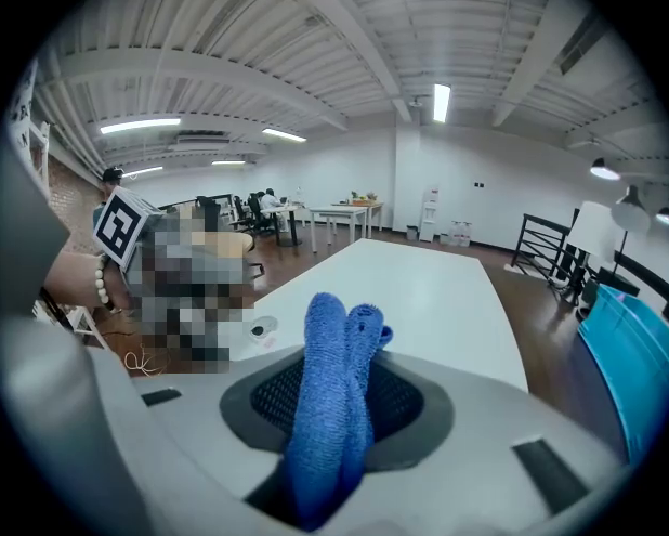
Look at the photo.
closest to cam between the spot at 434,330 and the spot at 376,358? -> The closer one is the spot at 376,358.
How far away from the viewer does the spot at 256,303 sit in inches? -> 15.4 inches or so.
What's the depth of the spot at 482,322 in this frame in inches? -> Roughly 11.1 inches.
